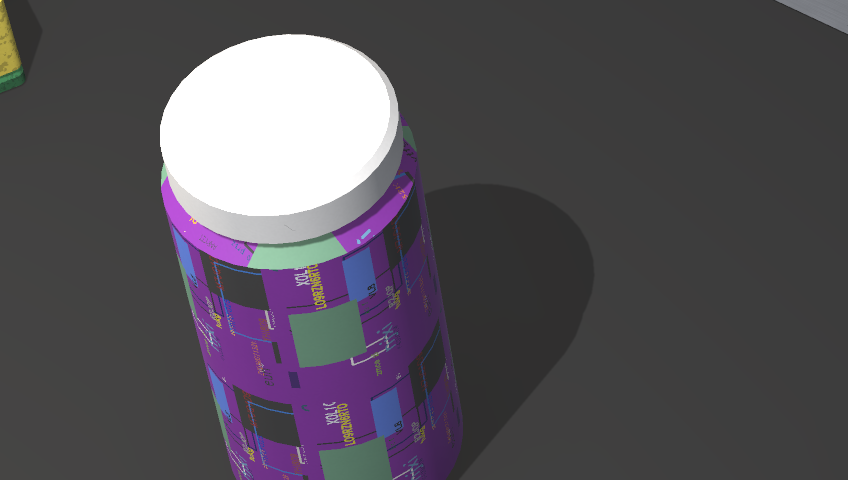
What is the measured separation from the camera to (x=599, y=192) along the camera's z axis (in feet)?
3.649

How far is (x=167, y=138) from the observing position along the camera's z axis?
0.953 m

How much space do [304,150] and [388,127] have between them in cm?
2.2

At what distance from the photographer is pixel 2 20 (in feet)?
3.748

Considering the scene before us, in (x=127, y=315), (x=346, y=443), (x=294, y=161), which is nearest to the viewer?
(x=294, y=161)

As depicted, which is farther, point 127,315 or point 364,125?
point 127,315

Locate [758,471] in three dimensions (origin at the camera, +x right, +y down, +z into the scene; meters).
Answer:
(0.093, 0.065, 1.041)

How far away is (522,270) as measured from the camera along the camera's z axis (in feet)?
3.597

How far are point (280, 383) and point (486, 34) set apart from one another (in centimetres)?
20.8

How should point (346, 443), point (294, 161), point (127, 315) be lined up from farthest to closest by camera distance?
point (127, 315)
point (346, 443)
point (294, 161)

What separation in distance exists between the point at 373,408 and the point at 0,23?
0.217 meters

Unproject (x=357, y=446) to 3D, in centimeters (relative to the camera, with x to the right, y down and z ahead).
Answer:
(-1.8, 5.6, 100.7)

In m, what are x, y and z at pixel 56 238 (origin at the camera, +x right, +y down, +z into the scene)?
(-0.111, 0.000, 1.124)

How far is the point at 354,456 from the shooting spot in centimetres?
101.0

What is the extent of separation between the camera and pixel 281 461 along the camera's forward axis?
3.330 ft

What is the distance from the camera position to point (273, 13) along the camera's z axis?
117.4 centimetres

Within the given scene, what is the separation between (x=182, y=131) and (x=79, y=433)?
153mm

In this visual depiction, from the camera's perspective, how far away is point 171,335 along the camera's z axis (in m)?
1.096

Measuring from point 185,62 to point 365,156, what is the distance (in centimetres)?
23.3

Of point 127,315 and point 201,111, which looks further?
point 127,315

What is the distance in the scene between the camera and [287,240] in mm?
943

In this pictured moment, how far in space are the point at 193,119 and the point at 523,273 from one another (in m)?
0.170
